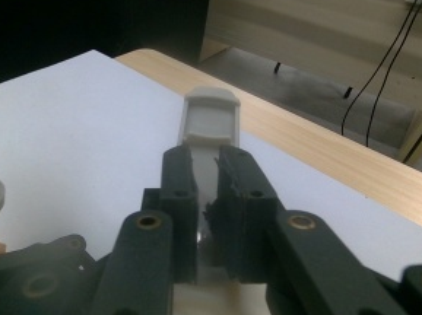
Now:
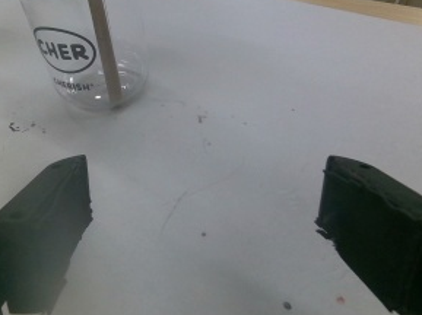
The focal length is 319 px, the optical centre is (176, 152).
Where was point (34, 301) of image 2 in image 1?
on the gripper
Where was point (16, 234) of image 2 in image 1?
on the gripper
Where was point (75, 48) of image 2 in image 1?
out of view
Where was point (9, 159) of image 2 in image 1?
out of view
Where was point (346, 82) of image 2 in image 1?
out of view
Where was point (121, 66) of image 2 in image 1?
out of view
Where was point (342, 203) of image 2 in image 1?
on the gripper
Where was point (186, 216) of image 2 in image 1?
out of view
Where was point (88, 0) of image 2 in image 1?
out of view
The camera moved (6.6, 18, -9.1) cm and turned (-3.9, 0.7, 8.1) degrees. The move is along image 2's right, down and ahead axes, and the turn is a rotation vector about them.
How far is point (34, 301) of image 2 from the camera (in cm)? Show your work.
Same point in image 1: it moves with the camera, so can't triangulate
Depth ≈ 6.8 cm
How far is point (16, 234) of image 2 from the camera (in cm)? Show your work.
Same point in image 1: it moves with the camera, so can't triangulate
Depth ≈ 6.4 cm
